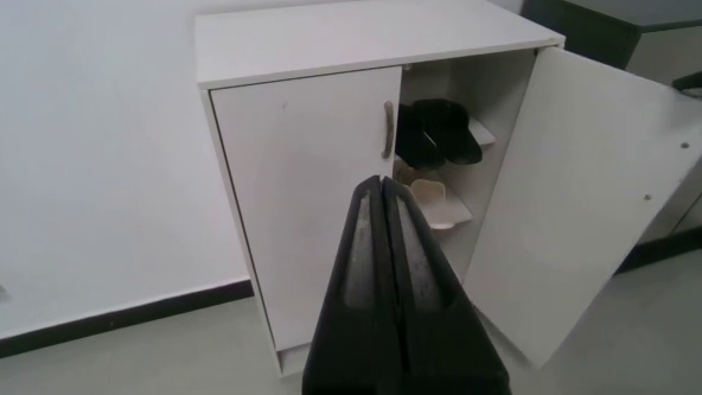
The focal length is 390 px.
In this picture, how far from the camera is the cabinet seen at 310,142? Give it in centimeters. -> approx. 61.5 cm
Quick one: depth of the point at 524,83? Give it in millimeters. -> approx. 744 mm
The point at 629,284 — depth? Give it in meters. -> approx. 1.379 m
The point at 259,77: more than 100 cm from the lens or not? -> no
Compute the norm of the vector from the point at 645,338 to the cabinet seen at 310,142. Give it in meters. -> approx. 1.305 m
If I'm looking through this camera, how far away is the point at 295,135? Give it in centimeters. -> approx. 59.8 cm
